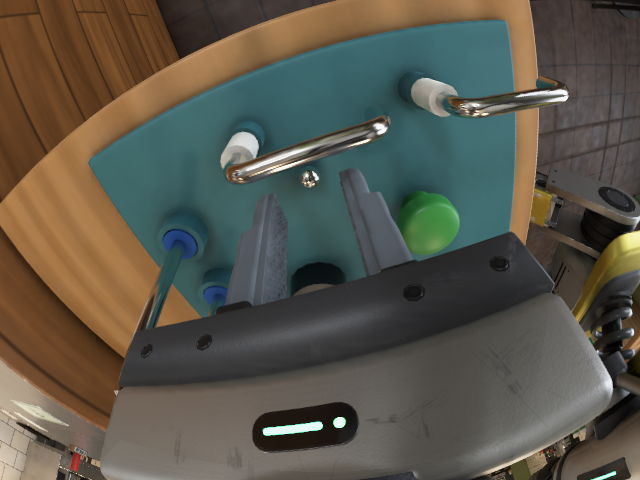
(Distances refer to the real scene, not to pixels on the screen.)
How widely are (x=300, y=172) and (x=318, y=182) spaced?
0.47 inches

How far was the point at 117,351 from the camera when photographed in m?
0.306

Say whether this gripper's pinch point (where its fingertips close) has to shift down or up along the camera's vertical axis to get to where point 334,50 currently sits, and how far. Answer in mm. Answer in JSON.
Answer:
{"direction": "up", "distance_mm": 78}

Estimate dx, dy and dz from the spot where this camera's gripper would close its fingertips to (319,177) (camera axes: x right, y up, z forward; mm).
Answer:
(4, 14, 17)

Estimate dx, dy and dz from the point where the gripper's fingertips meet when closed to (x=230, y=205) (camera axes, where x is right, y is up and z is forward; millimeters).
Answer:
(-54, 1, 35)

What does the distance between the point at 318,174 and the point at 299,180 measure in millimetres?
12

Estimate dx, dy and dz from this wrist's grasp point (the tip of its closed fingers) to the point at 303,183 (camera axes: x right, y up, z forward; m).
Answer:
(-0.005, 0.011, 0.016)

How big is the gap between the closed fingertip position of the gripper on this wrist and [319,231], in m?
0.055

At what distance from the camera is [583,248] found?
14.86 inches

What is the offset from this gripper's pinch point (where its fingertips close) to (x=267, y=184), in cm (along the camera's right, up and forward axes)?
(-2.8, 1.3, 2.8)

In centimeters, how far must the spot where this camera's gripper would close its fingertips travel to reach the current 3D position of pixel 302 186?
2.2

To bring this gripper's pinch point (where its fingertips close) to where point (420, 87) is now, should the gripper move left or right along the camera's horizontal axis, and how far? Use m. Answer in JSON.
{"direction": "right", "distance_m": 0.053}

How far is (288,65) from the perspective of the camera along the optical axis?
137mm

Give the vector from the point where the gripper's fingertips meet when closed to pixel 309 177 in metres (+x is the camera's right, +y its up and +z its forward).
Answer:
(-0.002, 0.014, 0.013)

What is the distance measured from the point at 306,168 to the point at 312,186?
0.43 inches

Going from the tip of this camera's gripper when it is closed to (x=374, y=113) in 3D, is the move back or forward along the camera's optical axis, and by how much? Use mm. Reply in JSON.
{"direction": "back", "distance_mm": 39}

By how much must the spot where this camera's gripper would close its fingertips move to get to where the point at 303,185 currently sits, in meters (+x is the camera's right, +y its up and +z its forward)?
(-0.005, 0.010, 0.017)

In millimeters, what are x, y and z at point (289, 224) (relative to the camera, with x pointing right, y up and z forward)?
(-21, 10, 199)

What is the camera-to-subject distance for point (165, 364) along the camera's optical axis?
0.063 m

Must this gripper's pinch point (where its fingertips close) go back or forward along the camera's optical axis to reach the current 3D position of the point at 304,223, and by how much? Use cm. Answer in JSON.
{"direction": "forward", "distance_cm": 4.8}
